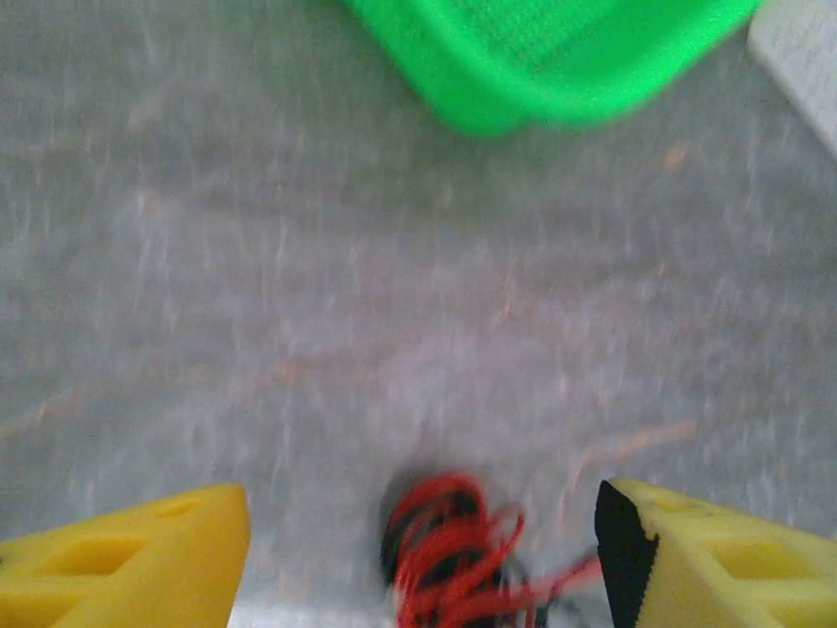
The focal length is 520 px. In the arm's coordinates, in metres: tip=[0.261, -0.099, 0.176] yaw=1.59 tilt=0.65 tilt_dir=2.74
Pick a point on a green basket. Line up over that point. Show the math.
Green basket: pixel (498, 66)
Where the gripper would land: (321, 431)
Gap right in the picture ~ 0.052 m
Gap up in the picture ~ 0.138 m
Picture right, in the arm's axes = (cos(yaw), sin(yaw)) = (cos(1.59), sin(1.59)) = (-0.019, 1.000)
Picture up, in the arm's axes = (-sin(yaw), cos(yaw)) = (-1.000, -0.019)
Move = gap right * picture right + gap up * picture up = 0.052 * (-0.019, 1.000) + 0.138 * (-1.000, -0.019) = (-0.139, 0.049) m
Target = tip + move = (0.261, -0.099) + (-0.139, 0.049) = (0.122, -0.050) m
Length of the move = sqrt((-0.139)**2 + 0.049**2) = 0.147 m
Lined up before moving (within 0.02 m)? 0.147 >= 0.02, so no
